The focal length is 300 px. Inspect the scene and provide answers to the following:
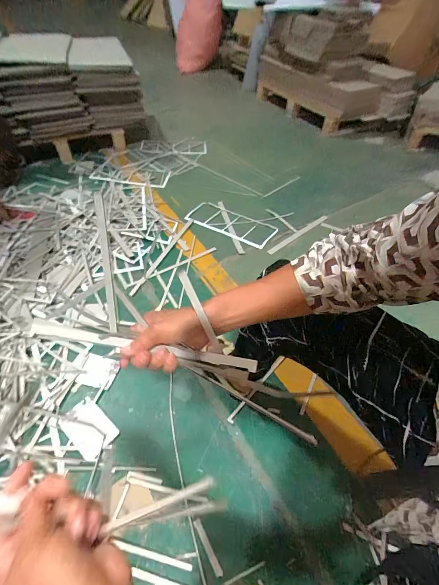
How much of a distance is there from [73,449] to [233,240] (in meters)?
0.93

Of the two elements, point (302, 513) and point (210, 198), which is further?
point (210, 198)

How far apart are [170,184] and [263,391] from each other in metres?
1.19

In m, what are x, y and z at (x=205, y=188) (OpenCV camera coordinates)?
(-0.073, -0.524, 1.494)

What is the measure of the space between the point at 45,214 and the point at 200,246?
708 millimetres

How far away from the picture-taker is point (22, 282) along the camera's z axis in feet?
3.31

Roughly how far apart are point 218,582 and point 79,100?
1.84 metres

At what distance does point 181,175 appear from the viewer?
1.60 m

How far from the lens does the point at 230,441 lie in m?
0.74

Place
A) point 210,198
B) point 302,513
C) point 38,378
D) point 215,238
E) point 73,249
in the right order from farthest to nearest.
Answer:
point 210,198
point 215,238
point 73,249
point 38,378
point 302,513

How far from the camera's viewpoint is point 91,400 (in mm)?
795

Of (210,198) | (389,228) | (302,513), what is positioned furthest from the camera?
(210,198)

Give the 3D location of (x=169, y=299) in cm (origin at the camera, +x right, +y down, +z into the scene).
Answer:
(-17.6, 2.6, 104.7)

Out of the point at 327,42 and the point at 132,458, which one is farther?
the point at 327,42

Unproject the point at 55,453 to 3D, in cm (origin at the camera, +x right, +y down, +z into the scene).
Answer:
(-39.0, 38.3, 70.4)

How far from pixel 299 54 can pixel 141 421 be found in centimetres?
217.9

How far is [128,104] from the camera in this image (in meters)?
1.61

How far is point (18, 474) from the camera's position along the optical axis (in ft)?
0.82

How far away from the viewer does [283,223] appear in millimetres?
1355

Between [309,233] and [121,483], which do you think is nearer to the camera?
[121,483]

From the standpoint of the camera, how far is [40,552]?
0.657 ft

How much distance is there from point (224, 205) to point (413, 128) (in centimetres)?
158.3

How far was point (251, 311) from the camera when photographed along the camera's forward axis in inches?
15.13
